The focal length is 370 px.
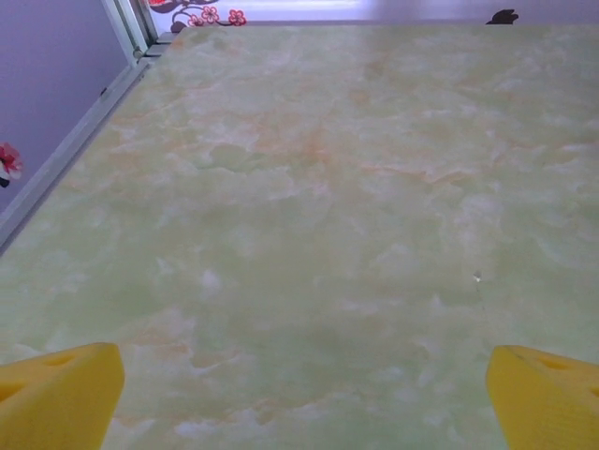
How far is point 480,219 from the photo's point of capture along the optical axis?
0.209 metres

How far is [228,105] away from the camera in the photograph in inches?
11.88

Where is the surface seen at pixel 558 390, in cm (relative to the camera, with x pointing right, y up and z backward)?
(5.0, -3.2, -7.1)

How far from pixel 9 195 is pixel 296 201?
24.0cm

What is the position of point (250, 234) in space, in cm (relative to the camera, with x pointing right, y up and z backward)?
(-2.9, -0.6, -21.4)

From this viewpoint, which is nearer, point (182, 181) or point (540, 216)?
point (540, 216)

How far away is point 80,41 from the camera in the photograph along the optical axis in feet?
1.202

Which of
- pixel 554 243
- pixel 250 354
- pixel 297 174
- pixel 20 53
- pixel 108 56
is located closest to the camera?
pixel 250 354

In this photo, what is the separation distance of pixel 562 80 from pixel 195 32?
354 mm

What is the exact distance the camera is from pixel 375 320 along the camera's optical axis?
0.576ft

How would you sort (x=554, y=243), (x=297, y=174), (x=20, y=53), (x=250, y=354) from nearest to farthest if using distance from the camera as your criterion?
(x=250, y=354)
(x=554, y=243)
(x=297, y=174)
(x=20, y=53)

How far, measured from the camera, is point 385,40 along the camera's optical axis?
1.159 feet

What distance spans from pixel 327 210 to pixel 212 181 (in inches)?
3.17

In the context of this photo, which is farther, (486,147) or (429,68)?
(429,68)

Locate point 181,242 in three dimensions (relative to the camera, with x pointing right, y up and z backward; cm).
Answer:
(-6.9, -1.0, -21.4)

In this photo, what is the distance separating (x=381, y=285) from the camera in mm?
187

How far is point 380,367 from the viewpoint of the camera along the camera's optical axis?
161 millimetres

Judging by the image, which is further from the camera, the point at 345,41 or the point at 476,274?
the point at 345,41

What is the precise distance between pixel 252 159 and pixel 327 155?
52 mm

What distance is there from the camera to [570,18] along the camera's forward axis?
1.199ft

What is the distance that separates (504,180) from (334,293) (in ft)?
0.435

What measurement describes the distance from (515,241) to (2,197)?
0.365 meters

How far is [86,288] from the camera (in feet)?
0.652
